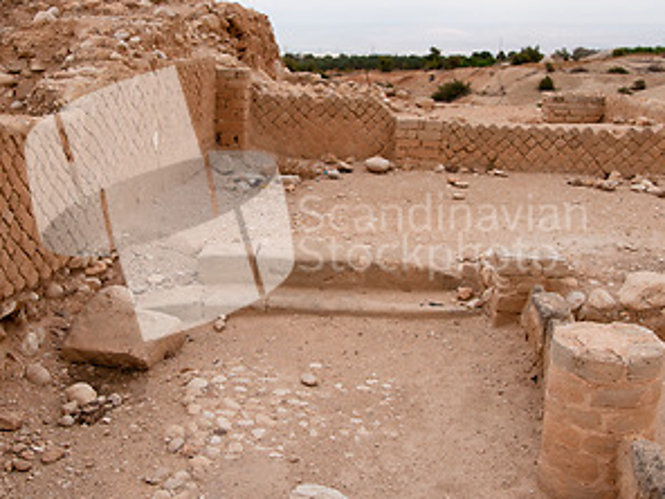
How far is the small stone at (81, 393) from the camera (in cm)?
399.2
